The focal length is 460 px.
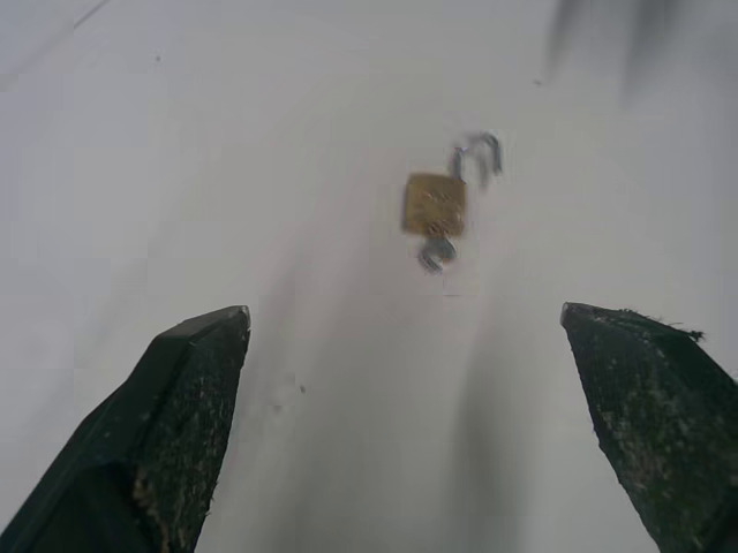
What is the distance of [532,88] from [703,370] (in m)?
0.186

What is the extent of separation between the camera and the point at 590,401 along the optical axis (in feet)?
0.298

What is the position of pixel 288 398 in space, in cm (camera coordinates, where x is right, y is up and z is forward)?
(-2.5, -3.7, 14.3)

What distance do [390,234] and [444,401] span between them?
0.221 ft

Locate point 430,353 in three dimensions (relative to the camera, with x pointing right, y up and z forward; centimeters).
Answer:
(2.1, -2.5, 15.6)

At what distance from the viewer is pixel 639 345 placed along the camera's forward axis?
0.074 meters

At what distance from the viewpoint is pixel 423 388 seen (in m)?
0.149

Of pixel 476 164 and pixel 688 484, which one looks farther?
pixel 476 164

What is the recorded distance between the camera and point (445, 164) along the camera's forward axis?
195 millimetres

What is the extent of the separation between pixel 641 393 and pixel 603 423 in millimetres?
15

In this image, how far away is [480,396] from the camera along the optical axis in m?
0.148

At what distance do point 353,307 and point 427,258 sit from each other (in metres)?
0.034

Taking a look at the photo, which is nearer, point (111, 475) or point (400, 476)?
point (111, 475)

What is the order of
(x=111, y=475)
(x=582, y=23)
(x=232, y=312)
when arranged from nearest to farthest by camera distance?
1. (x=111, y=475)
2. (x=232, y=312)
3. (x=582, y=23)

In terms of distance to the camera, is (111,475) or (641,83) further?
(641,83)

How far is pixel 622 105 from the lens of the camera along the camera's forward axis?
21.3 centimetres

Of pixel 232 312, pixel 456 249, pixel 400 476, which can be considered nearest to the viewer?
pixel 232 312

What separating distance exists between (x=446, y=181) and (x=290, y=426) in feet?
0.373

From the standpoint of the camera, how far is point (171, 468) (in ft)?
0.213

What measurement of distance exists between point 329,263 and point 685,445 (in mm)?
127

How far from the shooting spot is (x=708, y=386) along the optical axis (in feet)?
0.210

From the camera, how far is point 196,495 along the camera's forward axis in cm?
7.2

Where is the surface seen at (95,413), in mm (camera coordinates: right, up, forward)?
(-39, -19, 64)
